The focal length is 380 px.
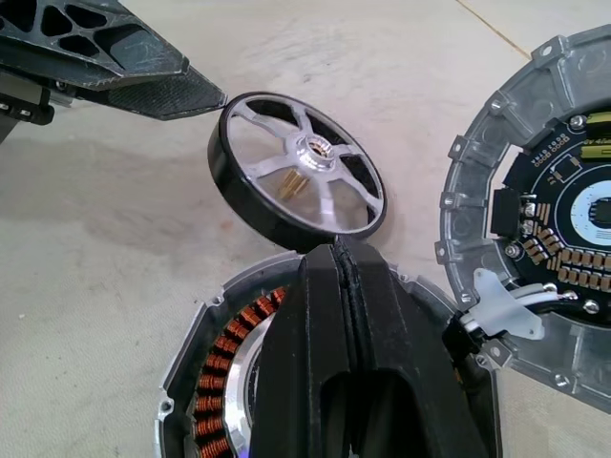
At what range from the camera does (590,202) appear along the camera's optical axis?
0.092 meters

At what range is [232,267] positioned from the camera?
17.0 cm

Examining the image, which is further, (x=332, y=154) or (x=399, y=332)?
(x=332, y=154)

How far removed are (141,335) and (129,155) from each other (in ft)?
0.433

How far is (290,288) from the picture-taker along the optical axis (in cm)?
8.0

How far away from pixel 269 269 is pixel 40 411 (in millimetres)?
95

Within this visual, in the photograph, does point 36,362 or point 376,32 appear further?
point 376,32

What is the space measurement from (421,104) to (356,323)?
0.765 ft

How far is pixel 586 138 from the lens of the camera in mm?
94

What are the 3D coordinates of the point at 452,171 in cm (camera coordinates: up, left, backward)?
(1.9, -5.0, -12.2)

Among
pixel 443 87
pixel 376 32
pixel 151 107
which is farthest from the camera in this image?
pixel 376 32

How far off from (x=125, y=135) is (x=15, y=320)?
139 millimetres

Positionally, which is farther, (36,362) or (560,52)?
(36,362)

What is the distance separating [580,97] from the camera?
93 millimetres

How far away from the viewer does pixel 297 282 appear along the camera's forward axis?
0.261 ft

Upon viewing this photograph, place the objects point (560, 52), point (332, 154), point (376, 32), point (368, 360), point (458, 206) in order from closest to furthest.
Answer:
point (368, 360) → point (560, 52) → point (458, 206) → point (332, 154) → point (376, 32)

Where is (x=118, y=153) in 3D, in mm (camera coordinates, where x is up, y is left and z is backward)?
(49, 116, -237)

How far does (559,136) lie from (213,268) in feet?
0.450

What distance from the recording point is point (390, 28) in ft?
1.189

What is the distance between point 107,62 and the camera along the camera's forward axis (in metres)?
0.107

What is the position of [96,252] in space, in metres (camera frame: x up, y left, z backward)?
(-0.011, 0.099, -0.181)

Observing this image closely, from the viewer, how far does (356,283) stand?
72 millimetres

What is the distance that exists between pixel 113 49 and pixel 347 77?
8.55 inches
